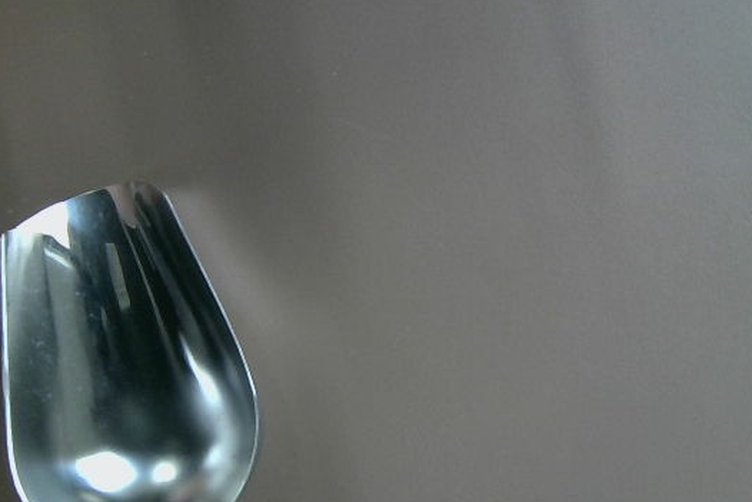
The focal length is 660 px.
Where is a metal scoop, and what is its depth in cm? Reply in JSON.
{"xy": [132, 402], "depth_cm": 26.5}
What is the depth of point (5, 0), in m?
0.276
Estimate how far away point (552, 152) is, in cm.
28.6
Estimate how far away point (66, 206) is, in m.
0.271
